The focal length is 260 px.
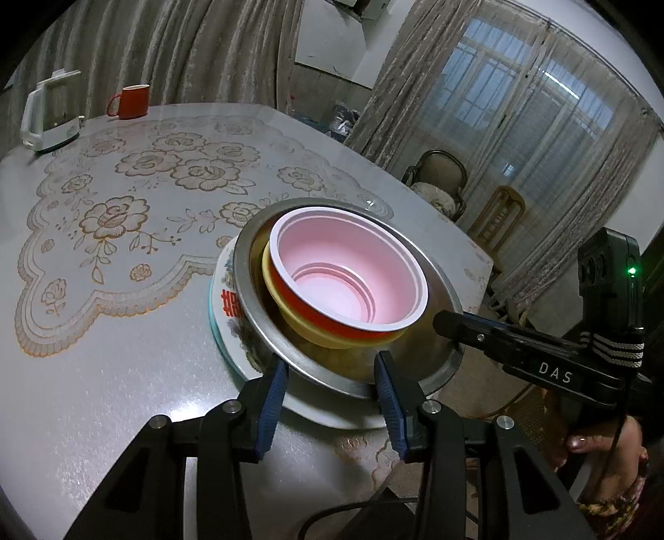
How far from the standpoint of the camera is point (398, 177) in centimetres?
217.1

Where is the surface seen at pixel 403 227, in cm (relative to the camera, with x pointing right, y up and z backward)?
(11.9, 10.0, -39.0)

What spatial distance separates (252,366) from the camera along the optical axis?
126 mm

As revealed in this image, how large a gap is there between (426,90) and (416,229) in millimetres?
2164

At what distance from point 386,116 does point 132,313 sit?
2438 mm

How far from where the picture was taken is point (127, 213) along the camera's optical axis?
0.642 ft

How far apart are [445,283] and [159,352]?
0.231 metres

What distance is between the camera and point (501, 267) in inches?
68.56

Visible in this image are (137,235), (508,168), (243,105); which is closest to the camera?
(137,235)

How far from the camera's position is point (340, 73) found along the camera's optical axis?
1.812m

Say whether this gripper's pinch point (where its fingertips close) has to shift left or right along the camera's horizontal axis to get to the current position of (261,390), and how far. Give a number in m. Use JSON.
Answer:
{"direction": "left", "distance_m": 0.025}

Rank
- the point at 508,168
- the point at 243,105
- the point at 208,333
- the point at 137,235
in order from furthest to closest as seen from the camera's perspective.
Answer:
the point at 508,168, the point at 243,105, the point at 137,235, the point at 208,333

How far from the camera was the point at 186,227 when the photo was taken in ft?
0.707

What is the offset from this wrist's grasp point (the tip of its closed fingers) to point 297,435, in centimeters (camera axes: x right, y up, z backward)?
(-2.0, -5.8, -1.2)

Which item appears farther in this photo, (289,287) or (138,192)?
(138,192)

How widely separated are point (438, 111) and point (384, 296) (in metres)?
2.376

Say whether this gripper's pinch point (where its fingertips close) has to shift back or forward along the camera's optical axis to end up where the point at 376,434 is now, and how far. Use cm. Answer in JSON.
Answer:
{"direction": "forward", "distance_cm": 3.1}

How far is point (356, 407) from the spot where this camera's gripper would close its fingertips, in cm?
3.8

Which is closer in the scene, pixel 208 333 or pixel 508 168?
pixel 208 333

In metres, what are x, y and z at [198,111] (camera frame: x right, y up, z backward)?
(-0.346, 0.467, -0.479)

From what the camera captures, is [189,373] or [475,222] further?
[475,222]

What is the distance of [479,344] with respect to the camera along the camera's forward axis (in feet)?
0.484

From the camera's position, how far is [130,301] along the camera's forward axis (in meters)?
0.146

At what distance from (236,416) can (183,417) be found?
82mm

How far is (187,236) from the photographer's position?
0.208m

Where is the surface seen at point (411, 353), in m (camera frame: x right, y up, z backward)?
(0.060, -0.046, -0.174)

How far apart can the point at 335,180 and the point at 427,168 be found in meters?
1.802
